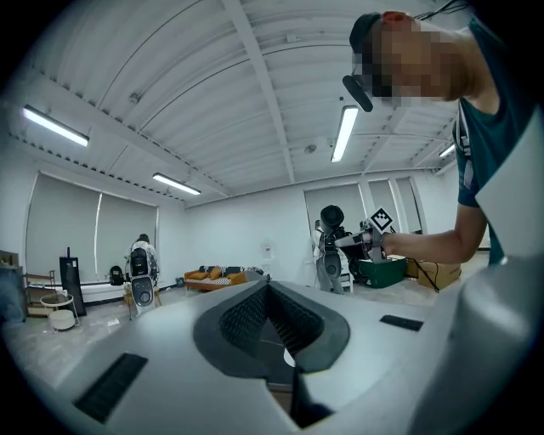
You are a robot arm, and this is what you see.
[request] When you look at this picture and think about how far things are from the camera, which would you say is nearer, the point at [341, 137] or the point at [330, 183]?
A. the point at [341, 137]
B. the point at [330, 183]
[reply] A
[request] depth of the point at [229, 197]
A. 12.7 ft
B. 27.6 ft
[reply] A
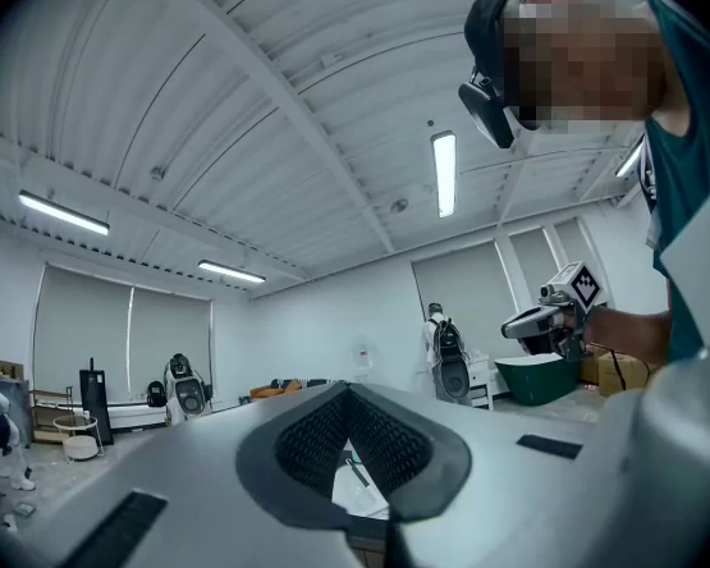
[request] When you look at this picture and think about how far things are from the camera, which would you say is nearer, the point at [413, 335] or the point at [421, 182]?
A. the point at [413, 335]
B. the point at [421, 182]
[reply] B
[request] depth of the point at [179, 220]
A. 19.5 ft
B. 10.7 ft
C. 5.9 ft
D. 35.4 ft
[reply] C
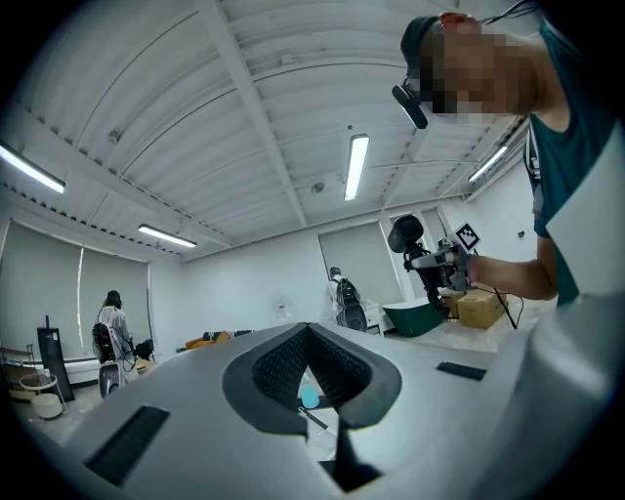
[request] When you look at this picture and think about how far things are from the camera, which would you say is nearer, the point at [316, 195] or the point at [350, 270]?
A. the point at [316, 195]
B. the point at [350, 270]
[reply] A
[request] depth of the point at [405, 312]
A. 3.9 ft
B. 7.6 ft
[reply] B
